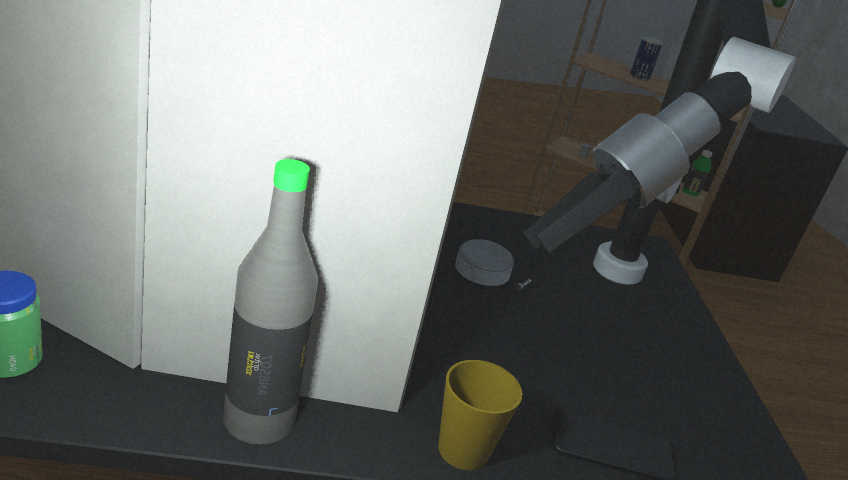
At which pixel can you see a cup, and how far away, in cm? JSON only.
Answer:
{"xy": [469, 424], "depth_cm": 78.2}

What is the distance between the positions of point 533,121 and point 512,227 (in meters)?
2.52

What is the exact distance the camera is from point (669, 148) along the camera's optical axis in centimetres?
79.3

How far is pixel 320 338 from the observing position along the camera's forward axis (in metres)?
0.83

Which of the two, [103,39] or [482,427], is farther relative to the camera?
[482,427]

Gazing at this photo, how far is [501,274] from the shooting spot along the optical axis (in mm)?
1135

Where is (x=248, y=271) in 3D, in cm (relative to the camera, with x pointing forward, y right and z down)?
(71.0, -16.1, 2.9)

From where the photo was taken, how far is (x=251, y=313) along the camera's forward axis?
717mm

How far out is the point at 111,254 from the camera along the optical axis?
2.590 ft

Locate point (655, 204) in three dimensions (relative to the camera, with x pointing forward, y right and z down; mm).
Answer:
(1177, 352, -54)

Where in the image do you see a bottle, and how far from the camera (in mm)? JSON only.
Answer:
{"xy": [272, 318], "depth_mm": 715}

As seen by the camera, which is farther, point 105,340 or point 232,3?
point 105,340

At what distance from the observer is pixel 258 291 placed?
27.70 inches

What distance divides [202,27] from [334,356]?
1.206 feet

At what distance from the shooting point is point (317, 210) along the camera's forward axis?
0.75 meters

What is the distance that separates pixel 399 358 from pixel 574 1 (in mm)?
3632

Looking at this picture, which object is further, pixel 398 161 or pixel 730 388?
pixel 730 388

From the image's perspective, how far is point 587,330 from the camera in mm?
1100

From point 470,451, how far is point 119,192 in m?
0.44
